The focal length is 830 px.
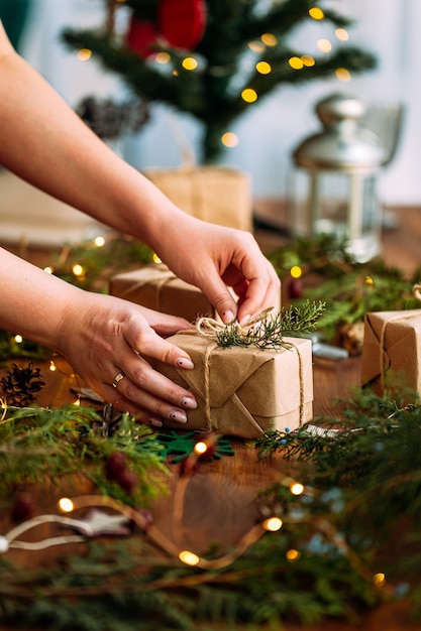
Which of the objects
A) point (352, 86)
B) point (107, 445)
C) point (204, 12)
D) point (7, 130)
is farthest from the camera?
point (352, 86)

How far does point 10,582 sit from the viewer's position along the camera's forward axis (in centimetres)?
60

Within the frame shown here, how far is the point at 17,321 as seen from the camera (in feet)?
2.99

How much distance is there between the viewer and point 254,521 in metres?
0.70

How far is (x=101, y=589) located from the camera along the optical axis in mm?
579

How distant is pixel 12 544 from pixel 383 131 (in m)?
1.66

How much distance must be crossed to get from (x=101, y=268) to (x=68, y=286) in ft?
1.70

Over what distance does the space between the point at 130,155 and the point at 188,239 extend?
8.47ft

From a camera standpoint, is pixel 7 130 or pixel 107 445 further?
pixel 7 130

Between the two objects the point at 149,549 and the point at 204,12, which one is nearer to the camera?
the point at 149,549

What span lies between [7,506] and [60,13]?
3.08m

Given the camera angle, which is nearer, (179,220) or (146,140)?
(179,220)

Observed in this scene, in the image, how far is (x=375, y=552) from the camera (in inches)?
25.0

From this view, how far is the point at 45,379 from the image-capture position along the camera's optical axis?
1046mm

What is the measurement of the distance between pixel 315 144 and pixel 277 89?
0.31 m

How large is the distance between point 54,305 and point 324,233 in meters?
0.66

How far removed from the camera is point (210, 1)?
6.26ft

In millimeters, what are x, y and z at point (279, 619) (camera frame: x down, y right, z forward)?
(207, 47, 563)

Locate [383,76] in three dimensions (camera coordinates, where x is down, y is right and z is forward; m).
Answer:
(-0.97, 0.70, 3.35)

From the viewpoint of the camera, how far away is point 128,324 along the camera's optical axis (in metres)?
0.87

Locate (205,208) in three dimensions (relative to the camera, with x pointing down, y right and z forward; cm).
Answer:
(-24, -1, 184)

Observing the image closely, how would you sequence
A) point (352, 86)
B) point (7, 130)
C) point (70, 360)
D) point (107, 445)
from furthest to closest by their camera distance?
point (352, 86) → point (7, 130) → point (70, 360) → point (107, 445)

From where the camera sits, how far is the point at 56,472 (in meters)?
0.76
